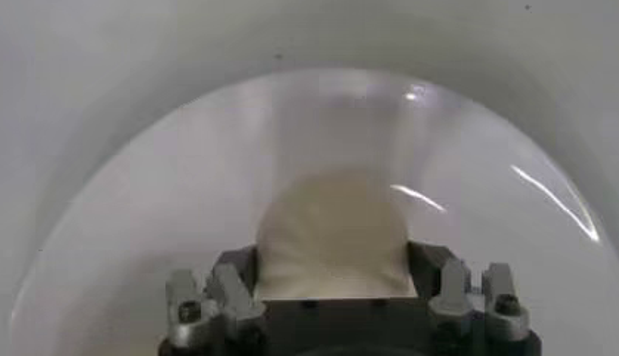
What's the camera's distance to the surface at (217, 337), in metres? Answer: Roughly 0.150 metres.
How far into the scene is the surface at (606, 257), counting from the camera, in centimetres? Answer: Roughly 25.4 centimetres.
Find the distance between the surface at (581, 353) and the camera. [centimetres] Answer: Roughly 26.1 centimetres.
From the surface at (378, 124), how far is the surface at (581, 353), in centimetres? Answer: Roughly 16.5 centimetres.
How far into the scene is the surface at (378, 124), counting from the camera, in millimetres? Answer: Roughly 256 millimetres.
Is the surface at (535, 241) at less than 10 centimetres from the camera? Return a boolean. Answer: False
